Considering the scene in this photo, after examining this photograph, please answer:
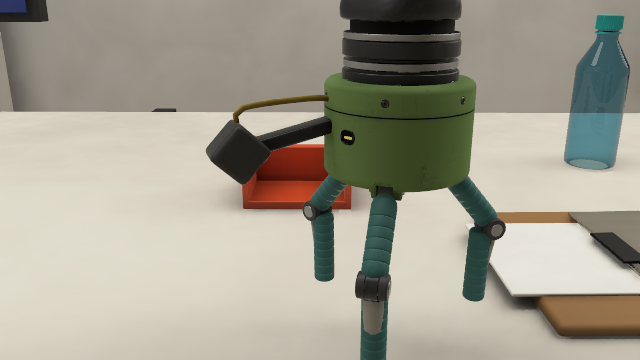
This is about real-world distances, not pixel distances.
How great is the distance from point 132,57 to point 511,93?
5.650ft

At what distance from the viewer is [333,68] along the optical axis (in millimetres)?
2589

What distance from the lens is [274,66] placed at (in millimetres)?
2589

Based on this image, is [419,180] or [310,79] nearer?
[419,180]

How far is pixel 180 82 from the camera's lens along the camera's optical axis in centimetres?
261.7

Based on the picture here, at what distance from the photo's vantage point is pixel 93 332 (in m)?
0.404

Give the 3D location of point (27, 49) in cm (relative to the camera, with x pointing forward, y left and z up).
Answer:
(257.9, 131.3, 58.6)

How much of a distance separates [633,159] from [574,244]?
1.296ft

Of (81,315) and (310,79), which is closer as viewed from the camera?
(81,315)

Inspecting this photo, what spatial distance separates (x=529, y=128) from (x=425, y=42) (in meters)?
0.806

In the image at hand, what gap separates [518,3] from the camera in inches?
98.19

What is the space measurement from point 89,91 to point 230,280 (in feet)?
7.938

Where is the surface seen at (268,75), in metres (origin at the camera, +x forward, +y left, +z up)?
(2.602, 0.233, 0.473)

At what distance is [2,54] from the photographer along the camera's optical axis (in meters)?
2.484

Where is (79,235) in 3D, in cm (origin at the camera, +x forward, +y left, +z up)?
(56.7, 23.7, -5.5)

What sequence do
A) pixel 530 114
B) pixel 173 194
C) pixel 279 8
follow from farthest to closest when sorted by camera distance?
pixel 279 8 > pixel 530 114 > pixel 173 194

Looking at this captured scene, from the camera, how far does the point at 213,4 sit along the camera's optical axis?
2.510 m

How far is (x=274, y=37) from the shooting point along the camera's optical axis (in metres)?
2.550

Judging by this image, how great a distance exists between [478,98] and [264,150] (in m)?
2.472

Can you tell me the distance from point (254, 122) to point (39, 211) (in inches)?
19.58

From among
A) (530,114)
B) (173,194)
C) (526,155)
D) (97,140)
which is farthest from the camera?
(530,114)

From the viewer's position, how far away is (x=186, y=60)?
8.484 ft

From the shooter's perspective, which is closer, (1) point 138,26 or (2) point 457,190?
(2) point 457,190
